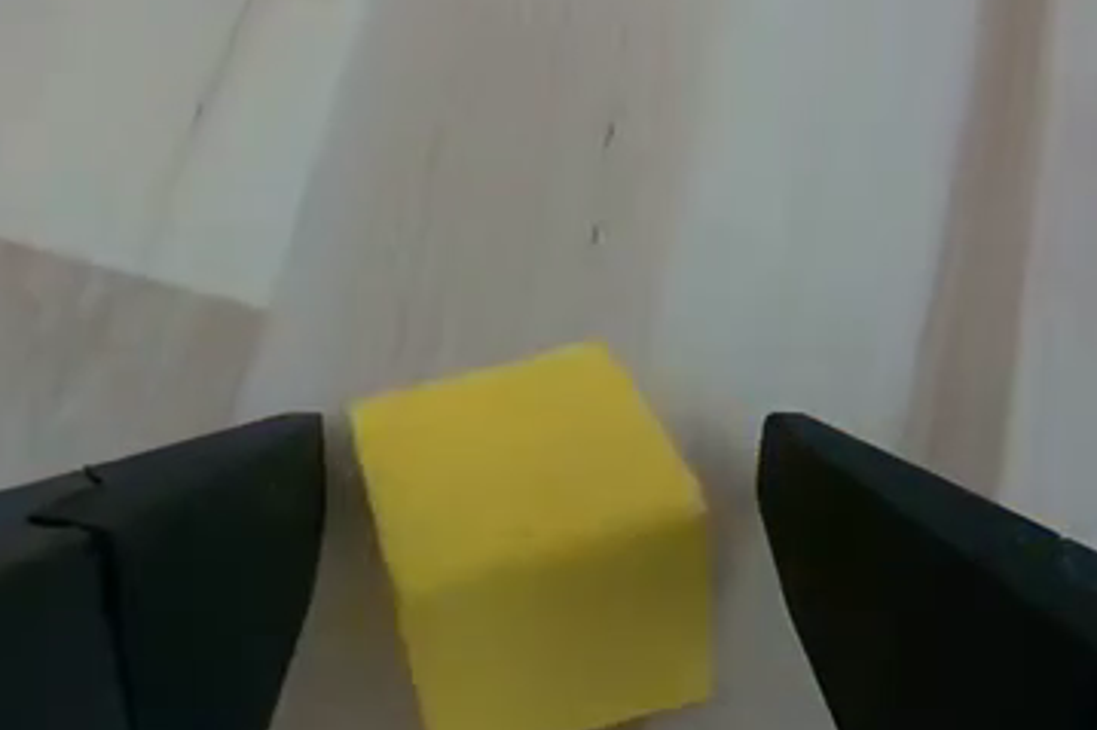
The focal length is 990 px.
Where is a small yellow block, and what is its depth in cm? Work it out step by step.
Position in the image: (536, 496)
Edges: (501, 368), (593, 729)
Size in pixels = sqrt((593 - 501)^2 + (729 - 368)^2) = 373 px
True size ≈ 3.7 cm
Distance = focal length * true size / size in pixels = 990 * 3.7 / 373 = 9.8 cm
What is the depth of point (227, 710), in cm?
7.7
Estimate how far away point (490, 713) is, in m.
0.10
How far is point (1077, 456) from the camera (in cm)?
11.2
